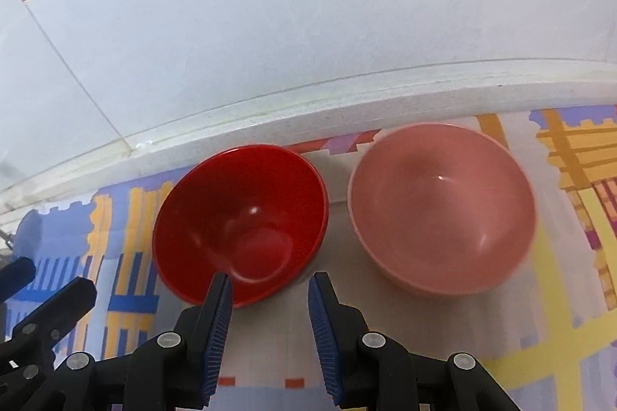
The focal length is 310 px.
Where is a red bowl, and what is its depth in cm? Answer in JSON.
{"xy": [249, 213], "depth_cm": 24.3}
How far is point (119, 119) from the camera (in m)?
0.279
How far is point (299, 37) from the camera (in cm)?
21.7
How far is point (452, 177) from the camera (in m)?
0.202
